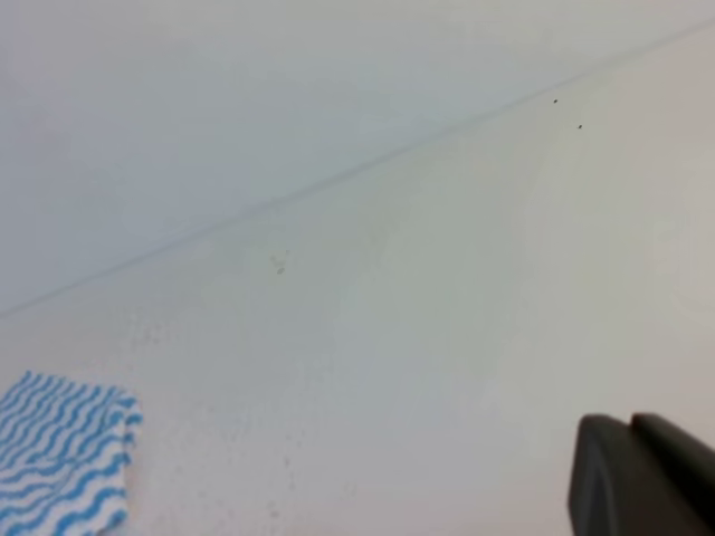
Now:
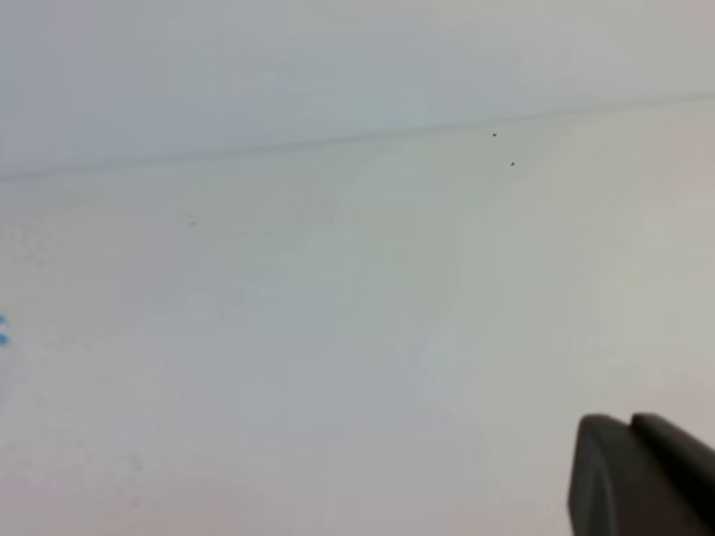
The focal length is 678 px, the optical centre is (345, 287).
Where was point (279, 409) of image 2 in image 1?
[386, 428]
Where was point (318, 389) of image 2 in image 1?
[419, 400]
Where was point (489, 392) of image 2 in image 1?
[592, 367]
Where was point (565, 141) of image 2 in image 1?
[622, 84]
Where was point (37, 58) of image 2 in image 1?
[100, 150]
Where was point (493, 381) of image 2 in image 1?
[594, 355]
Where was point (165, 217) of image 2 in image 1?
[245, 265]
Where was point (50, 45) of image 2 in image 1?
[108, 135]
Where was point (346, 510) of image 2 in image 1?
[470, 516]
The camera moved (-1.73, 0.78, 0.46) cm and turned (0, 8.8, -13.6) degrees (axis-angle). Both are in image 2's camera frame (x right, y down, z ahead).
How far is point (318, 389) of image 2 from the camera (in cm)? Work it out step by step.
Match in image 1: (419, 400)
Lens distortion: small
Without the rotation = (419, 400) rotated by (0, -8.8, 13.6) degrees = (287, 402)
Shift in x = 287 − 318 = -31 px
Pixels from centre = 287 − 345 = -58 px
Depth = (focal length × move right − pixels from centre × move ahead) / shift = (678 × (-1.73) − (-58) × 0.46) / (-31) = (-1172.94 − (-26.68)) / (-31) = -1146.26 / (-31) = 37.0 cm
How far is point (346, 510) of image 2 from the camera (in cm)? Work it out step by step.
Match in image 1: (470, 516)
Lens distortion: small
Without the rotation = (470, 516) rotated by (0, -8.8, 13.6) degrees = (309, 524)
Shift in x = 309 − 346 = -37 px
Pixels from centre = 309 − 345 = -36 px
Depth = (focal length × move right − pixels from centre × move ahead) / shift = (678 × (-1.73) − (-36) × 0.46) / (-37) = (-1172.94 − (-16.56)) / (-37) = -1156.38 / (-37) = 31.3 cm
